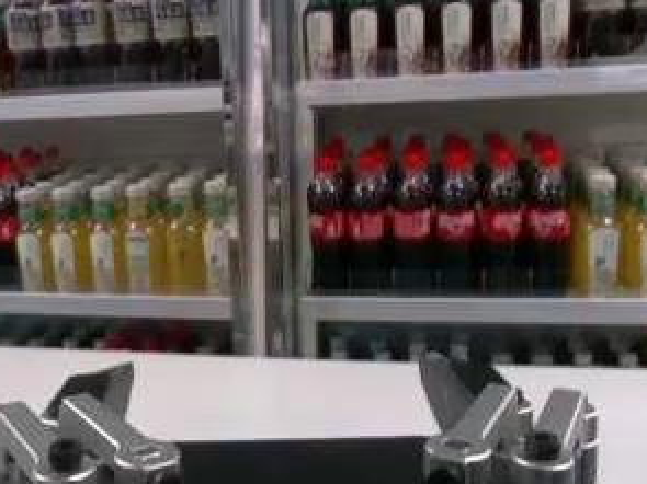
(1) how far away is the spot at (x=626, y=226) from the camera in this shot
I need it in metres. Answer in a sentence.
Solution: The depth is 1.16 metres.
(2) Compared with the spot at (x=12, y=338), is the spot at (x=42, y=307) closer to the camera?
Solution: Yes
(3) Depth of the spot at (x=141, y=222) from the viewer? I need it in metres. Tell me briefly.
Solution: Somewhere near 1.28 metres.
